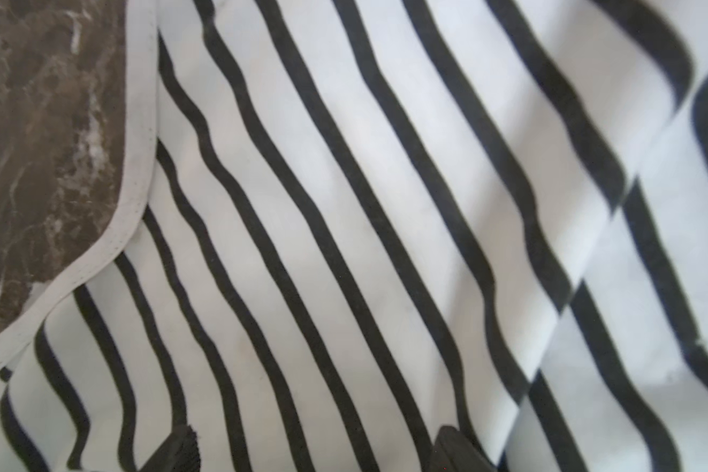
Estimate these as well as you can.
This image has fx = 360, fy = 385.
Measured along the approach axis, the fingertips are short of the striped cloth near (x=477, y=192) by 29mm.
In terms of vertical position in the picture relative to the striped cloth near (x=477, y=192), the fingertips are further down.
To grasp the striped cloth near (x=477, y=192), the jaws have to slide right.
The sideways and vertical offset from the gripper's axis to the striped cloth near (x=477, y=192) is 43mm to the right and 56mm up.
